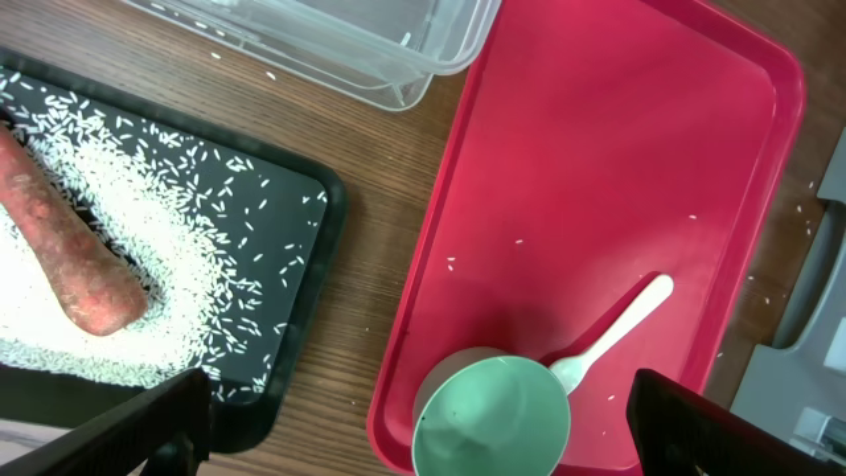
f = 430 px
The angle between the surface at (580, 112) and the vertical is 90°.
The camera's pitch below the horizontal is 73°.
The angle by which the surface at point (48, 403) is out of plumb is 12°.
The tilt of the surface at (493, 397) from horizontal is 6°.
